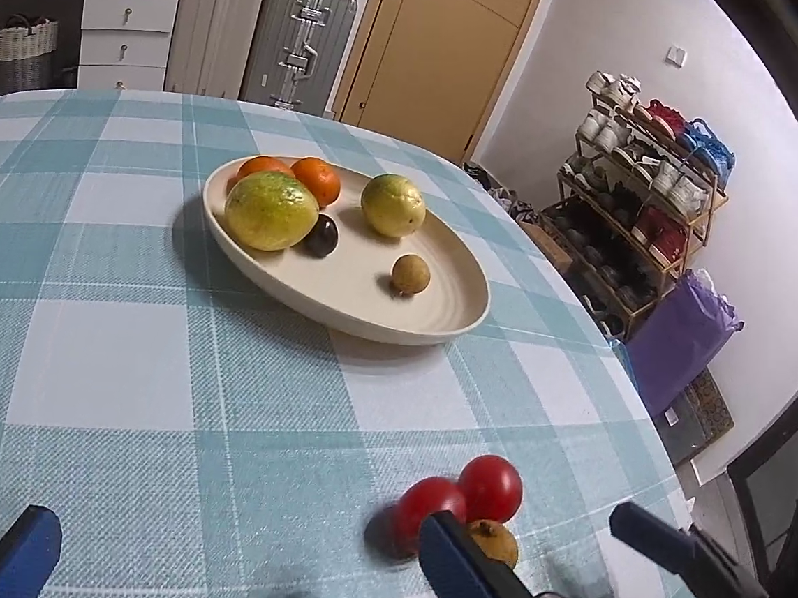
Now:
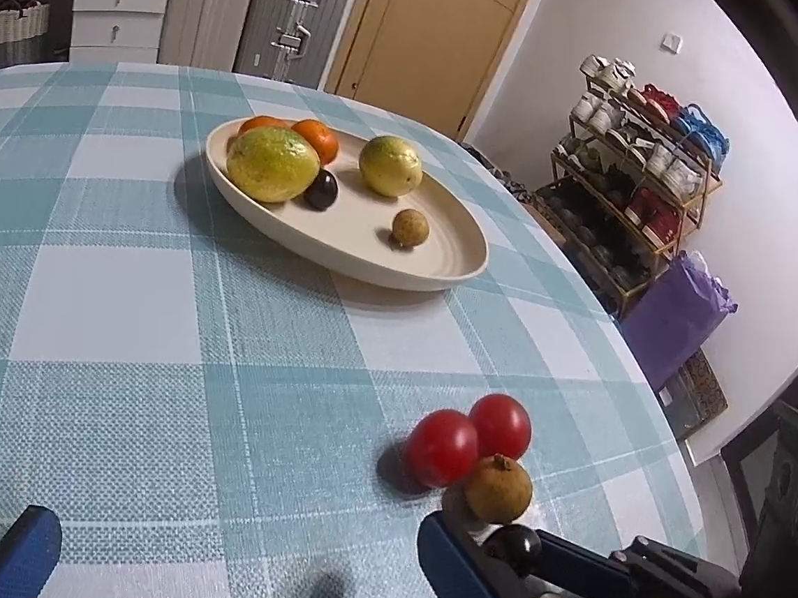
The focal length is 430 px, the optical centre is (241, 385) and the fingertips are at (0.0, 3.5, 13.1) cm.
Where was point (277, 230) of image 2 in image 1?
[273, 286]
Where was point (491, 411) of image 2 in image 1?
[481, 475]
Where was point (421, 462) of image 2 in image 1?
[407, 530]
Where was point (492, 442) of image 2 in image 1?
[480, 507]
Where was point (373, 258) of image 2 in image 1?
[369, 315]
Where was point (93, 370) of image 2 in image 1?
[88, 437]
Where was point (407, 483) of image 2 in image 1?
[394, 548]
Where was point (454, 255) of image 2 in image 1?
[455, 298]
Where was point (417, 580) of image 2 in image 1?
out of view
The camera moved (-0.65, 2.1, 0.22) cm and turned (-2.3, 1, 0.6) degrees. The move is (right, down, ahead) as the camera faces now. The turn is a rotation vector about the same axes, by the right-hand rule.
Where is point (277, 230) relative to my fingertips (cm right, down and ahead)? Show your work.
Match in image 1: (273, 286)
Lens distortion: too large to triangulate
Depth by eye ≈ 21.6 cm
Right of the camera ≈ 1.9 cm
Down from the camera ≈ -8.2 cm
From the fingertips = (right, down, depth) - fingertips = (1.9, -8.2, 21.6) - (0.0, 3.5, 13.1) = (1.9, -11.7, 8.5) cm
Between the fingers? no
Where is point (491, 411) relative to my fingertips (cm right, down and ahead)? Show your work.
Match in image 1: (481, 475)
Lens distortion: too large to triangulate
Depth by eye ≈ 16.4 cm
Right of the camera ≈ 10.9 cm
Down from the camera ≈ 1.1 cm
From the fingertips = (right, down, depth) - fingertips = (10.9, 1.1, 16.4) - (0.0, 3.5, 13.1) = (10.9, -2.4, 3.3) cm
Between the fingers? no
